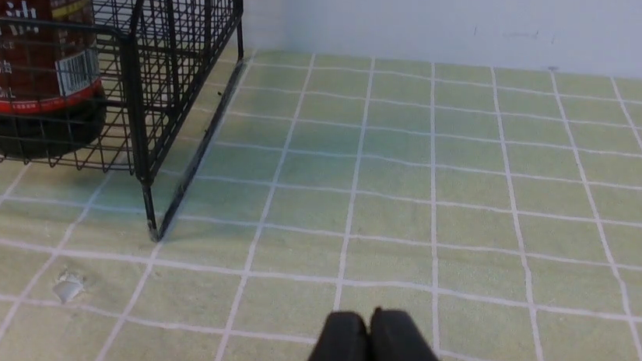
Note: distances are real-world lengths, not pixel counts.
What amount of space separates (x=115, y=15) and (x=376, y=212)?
0.893ft

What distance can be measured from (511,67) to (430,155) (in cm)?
16.9

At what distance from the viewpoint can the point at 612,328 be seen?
345 millimetres

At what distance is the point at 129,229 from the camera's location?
0.365 meters

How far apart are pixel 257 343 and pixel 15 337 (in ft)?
0.331

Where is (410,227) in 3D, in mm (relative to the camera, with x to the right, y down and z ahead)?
(50, 27, 396)

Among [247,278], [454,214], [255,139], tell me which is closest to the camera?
[247,278]

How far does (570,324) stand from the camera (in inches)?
13.53

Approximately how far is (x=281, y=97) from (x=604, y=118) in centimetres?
24.0

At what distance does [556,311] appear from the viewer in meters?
0.350

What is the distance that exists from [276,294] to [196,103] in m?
0.196

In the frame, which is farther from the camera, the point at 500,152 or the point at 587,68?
the point at 587,68

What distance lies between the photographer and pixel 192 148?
443mm

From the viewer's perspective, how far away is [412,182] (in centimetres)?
43.4

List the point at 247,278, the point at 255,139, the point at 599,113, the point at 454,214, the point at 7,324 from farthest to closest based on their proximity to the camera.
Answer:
1. the point at 599,113
2. the point at 255,139
3. the point at 454,214
4. the point at 247,278
5. the point at 7,324

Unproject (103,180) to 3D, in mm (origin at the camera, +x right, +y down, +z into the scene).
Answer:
(-121, 0, 397)

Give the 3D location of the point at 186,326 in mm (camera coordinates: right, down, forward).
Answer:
(-60, 65, 316)

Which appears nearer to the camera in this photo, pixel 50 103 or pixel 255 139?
pixel 50 103

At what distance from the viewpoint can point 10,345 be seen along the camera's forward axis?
0.296 metres

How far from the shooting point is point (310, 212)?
0.399 meters

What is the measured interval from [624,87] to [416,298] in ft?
1.059

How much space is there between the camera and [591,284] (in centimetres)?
37.0

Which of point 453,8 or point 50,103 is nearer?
point 50,103
